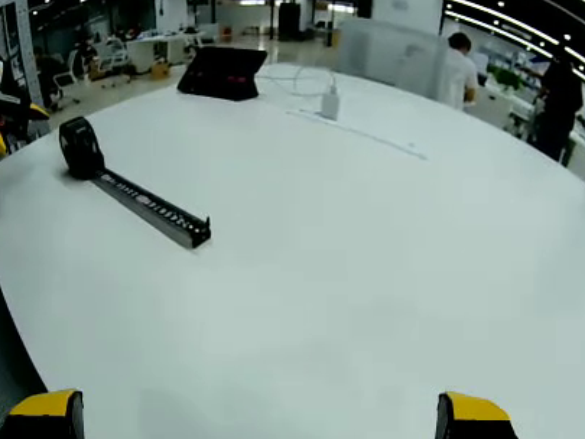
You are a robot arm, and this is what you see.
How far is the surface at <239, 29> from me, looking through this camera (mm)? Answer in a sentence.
Its depth is about 4984 millimetres.
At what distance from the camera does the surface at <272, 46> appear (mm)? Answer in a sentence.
I'd say 4562 millimetres.
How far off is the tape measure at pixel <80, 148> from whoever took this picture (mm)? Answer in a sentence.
It's roughly 352 millimetres from the lens.
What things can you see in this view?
A tape measure, a dark tablet-like object, a small white block with a cable and a thin pale strip are on a white table, with people, chairs and desks behind.
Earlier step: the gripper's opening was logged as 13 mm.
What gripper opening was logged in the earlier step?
13 mm
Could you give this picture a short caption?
White table in a busy workspace
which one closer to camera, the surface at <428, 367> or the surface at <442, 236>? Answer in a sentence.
I'd say the surface at <428, 367>.
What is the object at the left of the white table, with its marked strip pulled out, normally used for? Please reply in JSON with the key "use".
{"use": "measuring lengths"}
